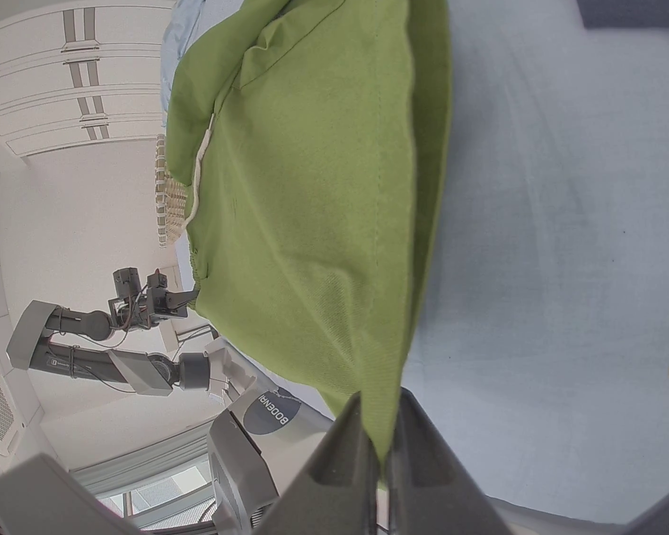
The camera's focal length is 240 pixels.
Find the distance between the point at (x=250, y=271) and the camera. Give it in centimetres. The point at (x=250, y=271) sits about 20.9 cm away.
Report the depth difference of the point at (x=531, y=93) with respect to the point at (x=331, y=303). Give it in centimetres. Roughly -7.3 cm.
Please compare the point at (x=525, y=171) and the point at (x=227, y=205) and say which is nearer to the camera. The point at (x=525, y=171) is closer to the camera.
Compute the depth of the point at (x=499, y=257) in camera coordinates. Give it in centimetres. Approximately 7.7 cm.
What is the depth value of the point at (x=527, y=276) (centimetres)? Looks like 6.9 cm.
